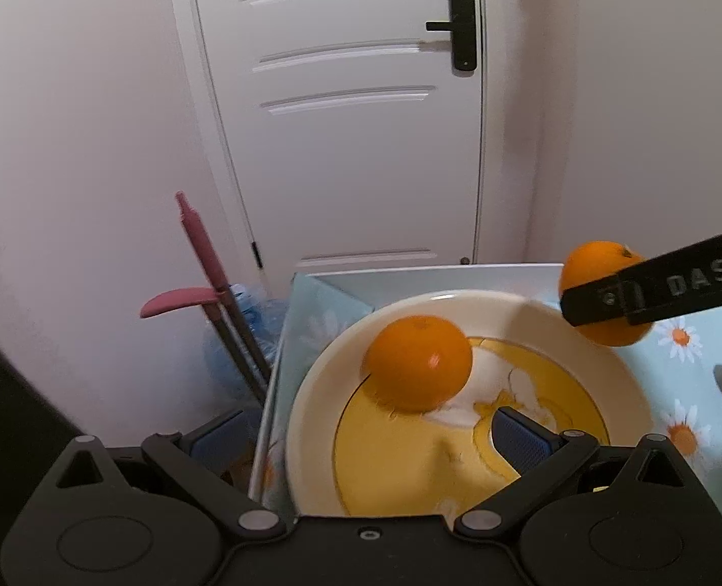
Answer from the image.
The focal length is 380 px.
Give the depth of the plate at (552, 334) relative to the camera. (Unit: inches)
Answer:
8.9 in
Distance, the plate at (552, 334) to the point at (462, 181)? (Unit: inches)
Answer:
38.5 in
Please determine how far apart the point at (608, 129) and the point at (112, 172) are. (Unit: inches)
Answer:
40.6 in
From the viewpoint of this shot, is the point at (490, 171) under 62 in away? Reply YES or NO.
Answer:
YES
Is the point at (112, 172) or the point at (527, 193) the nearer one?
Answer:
the point at (112, 172)
